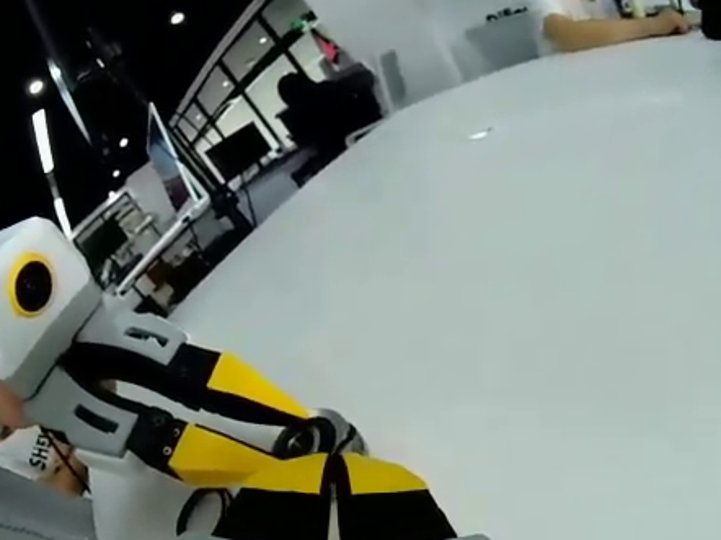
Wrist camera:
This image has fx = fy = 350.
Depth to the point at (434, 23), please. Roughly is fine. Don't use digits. one hundred seventy-four centimetres
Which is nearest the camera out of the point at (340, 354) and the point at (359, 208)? the point at (340, 354)
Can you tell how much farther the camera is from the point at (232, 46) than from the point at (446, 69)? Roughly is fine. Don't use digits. one hundred thirteen centimetres
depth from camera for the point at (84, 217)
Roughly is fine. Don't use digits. three hundred sixty-one centimetres
